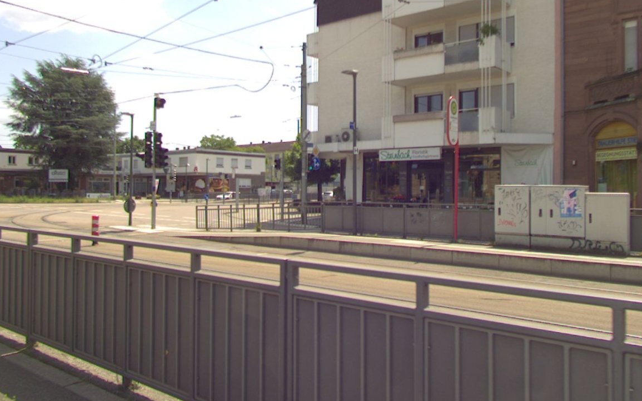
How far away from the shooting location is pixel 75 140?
7325cm

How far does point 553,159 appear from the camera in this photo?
2210cm

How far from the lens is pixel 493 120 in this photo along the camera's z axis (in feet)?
71.3

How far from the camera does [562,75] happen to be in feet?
71.2

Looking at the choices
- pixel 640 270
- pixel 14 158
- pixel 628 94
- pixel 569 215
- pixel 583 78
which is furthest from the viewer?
pixel 14 158

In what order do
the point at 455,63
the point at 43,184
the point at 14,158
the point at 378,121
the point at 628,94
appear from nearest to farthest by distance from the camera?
the point at 628,94, the point at 455,63, the point at 378,121, the point at 43,184, the point at 14,158

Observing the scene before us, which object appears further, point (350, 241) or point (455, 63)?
point (455, 63)

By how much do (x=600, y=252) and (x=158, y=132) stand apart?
53.0 feet

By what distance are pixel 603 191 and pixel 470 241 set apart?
298 centimetres

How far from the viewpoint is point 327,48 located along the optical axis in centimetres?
2900

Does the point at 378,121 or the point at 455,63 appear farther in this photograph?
the point at 378,121

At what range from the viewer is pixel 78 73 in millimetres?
69567

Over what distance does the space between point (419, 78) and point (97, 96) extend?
5679 cm

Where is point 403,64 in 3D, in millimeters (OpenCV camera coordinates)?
(3606, -5805, 24124)

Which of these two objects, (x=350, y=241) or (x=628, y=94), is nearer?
(x=350, y=241)

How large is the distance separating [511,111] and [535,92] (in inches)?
46.2

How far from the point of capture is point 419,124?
77.8 ft

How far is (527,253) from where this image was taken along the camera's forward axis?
1089 centimetres

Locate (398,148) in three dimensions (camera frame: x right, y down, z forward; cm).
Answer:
(343, -224, 2448)

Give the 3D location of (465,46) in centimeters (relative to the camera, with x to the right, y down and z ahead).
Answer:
(590, -610, 2257)

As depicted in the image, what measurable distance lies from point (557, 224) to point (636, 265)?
2.68 m

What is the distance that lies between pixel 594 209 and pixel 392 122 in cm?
1339

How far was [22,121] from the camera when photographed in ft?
243
